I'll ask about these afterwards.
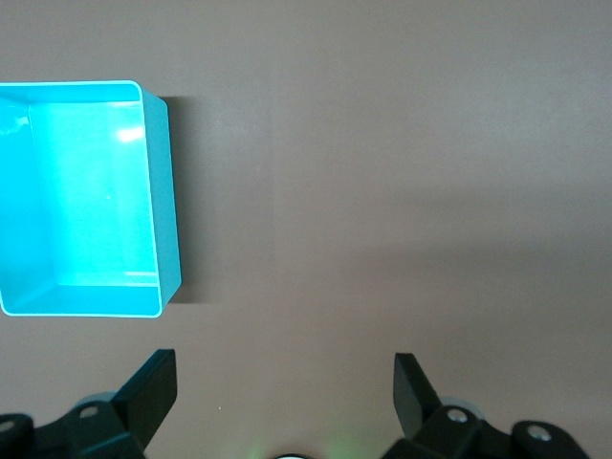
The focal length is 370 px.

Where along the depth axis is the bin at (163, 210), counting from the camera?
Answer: Around 55.6 cm.
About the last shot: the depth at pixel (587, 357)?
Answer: Around 62.3 cm.
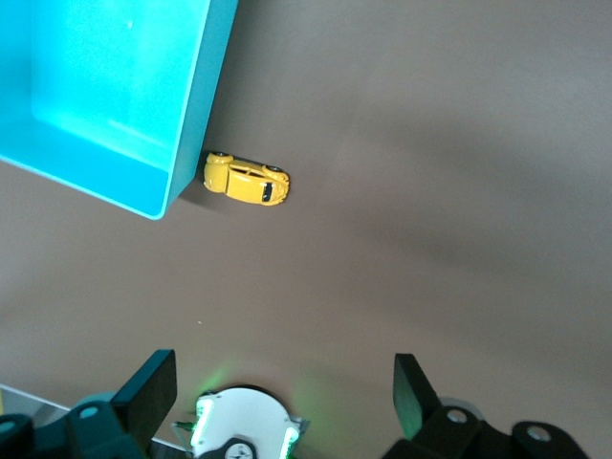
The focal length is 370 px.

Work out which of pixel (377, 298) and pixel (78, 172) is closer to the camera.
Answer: Pixel (78, 172).
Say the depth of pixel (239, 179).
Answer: Around 43.7 cm.
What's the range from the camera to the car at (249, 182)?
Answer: Around 43.7 cm.
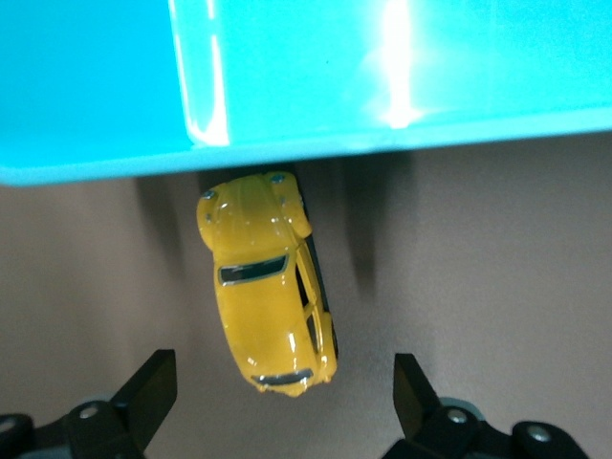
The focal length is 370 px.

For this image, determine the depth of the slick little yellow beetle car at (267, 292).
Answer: Around 15.3 cm.
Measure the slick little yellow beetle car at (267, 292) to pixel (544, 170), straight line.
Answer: Around 13.4 cm.
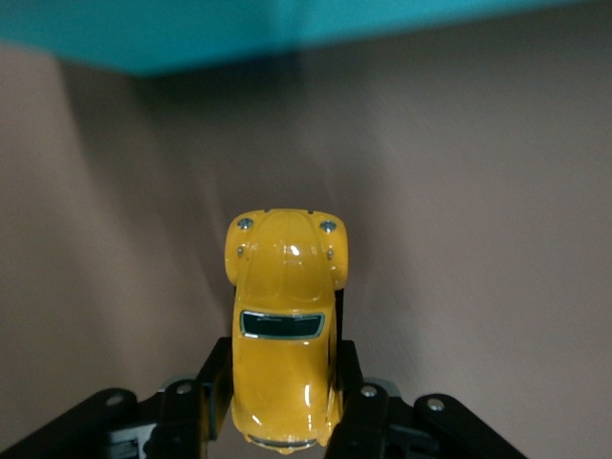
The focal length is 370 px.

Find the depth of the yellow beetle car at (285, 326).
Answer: Around 12.8 cm.
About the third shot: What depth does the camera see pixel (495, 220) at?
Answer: Around 17.1 cm.
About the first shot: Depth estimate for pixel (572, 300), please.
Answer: Around 60.3 cm.
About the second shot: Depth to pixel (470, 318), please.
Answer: Around 52.3 cm.
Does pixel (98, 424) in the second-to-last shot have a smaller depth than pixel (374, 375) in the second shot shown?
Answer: Yes.
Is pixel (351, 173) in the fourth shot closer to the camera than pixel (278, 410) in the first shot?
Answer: Yes.
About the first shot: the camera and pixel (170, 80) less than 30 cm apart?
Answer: No.
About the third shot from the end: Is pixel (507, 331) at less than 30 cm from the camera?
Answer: No.
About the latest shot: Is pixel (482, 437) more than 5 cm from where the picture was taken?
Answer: Yes.
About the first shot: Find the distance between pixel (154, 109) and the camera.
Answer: Around 51.5 cm.
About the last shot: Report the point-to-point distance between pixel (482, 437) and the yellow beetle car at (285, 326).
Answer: Around 6.6 cm.
